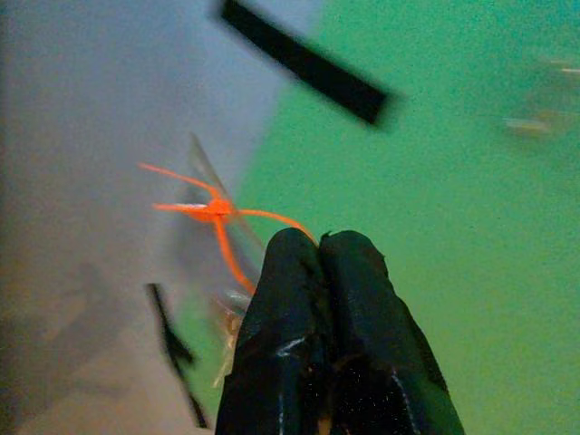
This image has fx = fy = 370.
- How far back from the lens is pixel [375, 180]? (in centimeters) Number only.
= 19.4
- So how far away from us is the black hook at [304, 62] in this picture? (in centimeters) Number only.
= 20.2
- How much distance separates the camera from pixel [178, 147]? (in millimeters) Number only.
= 270
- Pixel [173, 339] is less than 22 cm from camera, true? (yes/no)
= No
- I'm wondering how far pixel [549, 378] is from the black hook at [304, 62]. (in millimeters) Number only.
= 197
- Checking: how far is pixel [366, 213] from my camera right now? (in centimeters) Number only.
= 20.0
